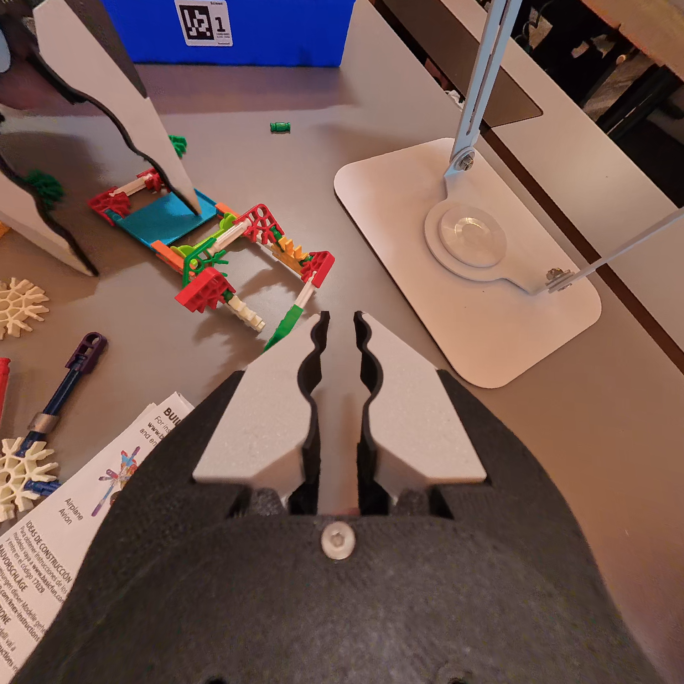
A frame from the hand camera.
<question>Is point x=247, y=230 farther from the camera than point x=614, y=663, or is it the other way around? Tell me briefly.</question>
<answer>Point x=247, y=230.</answer>
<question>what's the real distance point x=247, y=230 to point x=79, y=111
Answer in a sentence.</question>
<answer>The distance is about 19.9 centimeters.</answer>
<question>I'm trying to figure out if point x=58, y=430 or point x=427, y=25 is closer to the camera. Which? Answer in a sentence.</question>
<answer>The closer one is point x=58, y=430.</answer>
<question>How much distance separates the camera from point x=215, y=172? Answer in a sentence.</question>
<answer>That's 23.4 centimeters.</answer>
